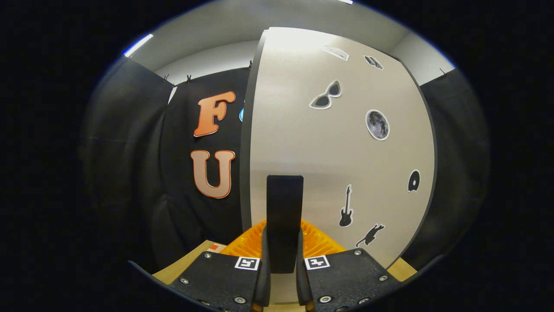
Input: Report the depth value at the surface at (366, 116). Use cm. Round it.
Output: about 14 cm
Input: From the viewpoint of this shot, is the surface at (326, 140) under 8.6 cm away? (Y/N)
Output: N
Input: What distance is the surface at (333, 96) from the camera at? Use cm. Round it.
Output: about 14 cm
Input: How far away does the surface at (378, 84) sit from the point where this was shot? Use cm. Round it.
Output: about 14 cm
